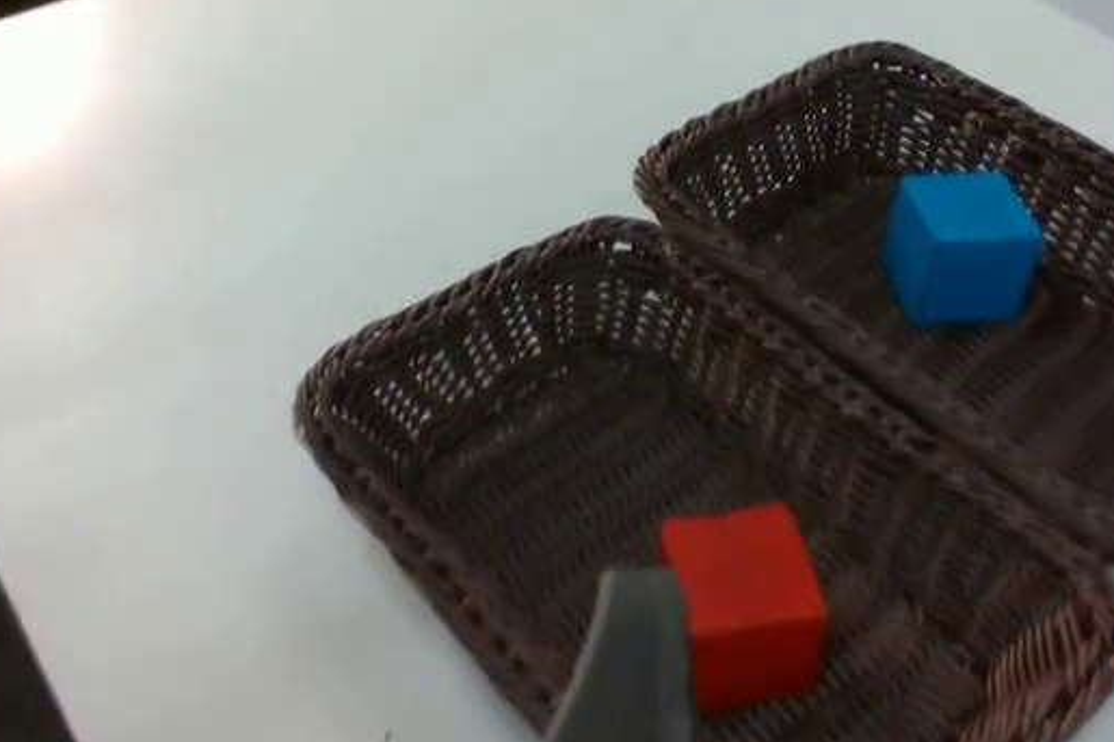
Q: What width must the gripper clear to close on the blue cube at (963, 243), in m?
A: around 0.071m
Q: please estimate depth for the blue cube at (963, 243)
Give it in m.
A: around 0.579m
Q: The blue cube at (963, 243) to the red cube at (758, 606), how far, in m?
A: around 0.211m
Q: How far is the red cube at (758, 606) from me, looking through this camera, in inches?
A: around 17.9in
